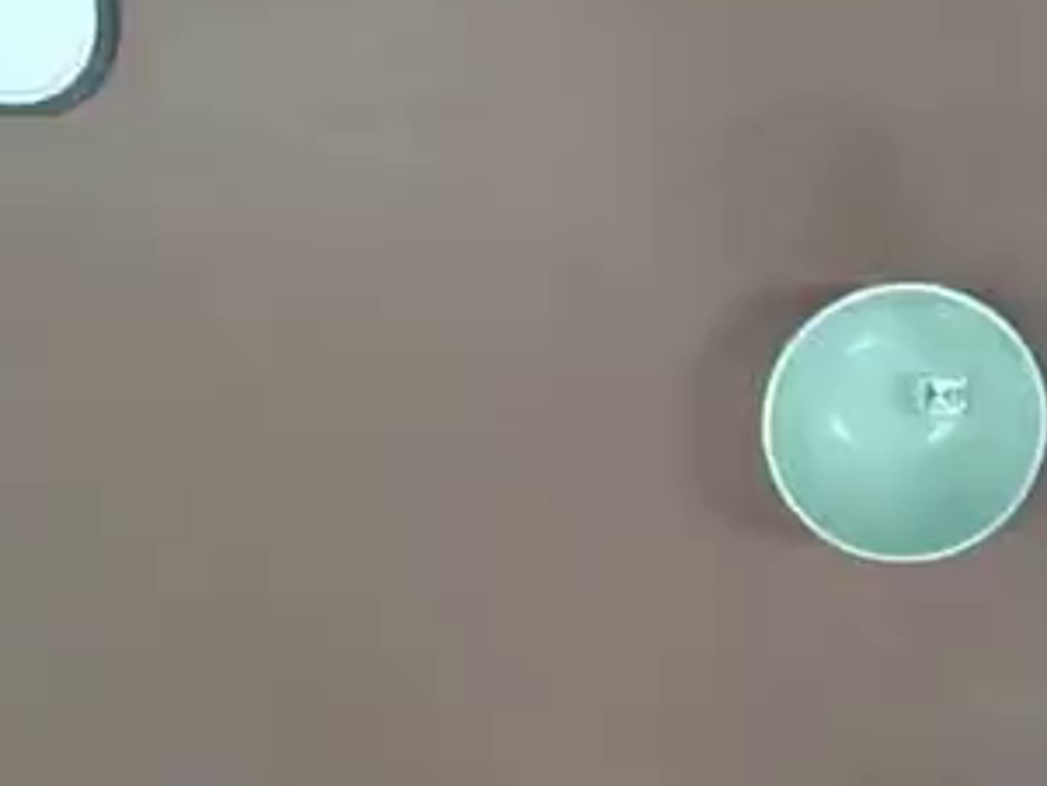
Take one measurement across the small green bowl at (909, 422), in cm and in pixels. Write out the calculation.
True size ≈ 12.1 cm
Opposite edges: (904, 283), (904, 561)
Size in pixels = 561 − 283 = 278 px
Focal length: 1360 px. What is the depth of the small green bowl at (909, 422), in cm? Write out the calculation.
Distance = focal length × true size / size in pixels = 1360 × 12.1 / 278 = 59.2 cm
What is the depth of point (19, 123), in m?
0.610
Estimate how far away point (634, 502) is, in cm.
63.5
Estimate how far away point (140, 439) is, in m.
0.634
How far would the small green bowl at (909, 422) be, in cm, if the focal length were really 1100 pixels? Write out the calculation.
Distance = focal length × true size / size in pixels = 1100 × 12.1 / 278 = 47.9 cm
